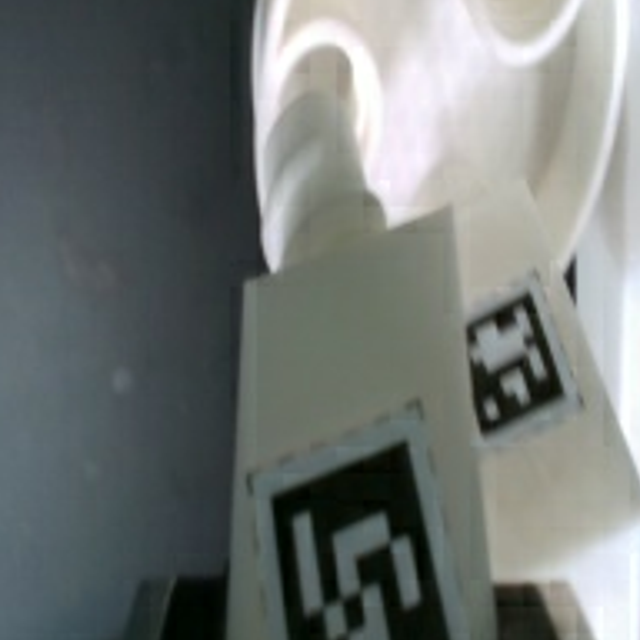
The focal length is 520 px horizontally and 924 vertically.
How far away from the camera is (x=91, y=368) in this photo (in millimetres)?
187

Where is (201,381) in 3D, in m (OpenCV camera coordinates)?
(-0.044, 0.013, 0.194)

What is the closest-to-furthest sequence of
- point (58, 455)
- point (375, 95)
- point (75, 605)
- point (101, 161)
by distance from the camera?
point (375, 95)
point (101, 161)
point (58, 455)
point (75, 605)

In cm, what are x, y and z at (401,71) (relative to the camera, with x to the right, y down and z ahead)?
(2.5, -4.2, 15.9)

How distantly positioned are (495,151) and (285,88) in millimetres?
72

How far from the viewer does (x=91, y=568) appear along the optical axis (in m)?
0.22

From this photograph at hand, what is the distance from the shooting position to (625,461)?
11.7cm

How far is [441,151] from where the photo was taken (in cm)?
16.9

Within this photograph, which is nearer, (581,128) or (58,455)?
(581,128)

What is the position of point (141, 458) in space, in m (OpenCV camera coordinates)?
(-0.068, 0.030, 0.201)

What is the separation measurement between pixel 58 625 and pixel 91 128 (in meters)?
0.13

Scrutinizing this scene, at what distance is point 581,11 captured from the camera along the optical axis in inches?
6.12

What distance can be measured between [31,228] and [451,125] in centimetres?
13.5

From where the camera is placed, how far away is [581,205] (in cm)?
15.9

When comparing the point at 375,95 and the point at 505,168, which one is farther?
the point at 505,168

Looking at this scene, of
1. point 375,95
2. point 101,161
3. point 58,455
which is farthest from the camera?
point 58,455

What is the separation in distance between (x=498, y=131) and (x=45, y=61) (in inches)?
5.43

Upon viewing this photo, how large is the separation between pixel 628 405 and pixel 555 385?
2.91 inches

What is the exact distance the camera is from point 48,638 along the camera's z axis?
225 millimetres

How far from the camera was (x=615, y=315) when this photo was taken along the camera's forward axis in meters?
0.17

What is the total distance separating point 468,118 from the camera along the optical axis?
6.58 inches

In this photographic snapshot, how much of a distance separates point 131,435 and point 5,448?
0.04 meters

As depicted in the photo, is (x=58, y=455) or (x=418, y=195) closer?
(x=418, y=195)
